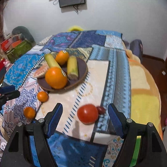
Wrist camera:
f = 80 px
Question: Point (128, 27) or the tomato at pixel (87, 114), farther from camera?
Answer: point (128, 27)

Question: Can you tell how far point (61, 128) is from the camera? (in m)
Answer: Roughly 0.17 m from the viewpoint.

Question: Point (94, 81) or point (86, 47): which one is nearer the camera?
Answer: Point (94, 81) is nearer the lens.

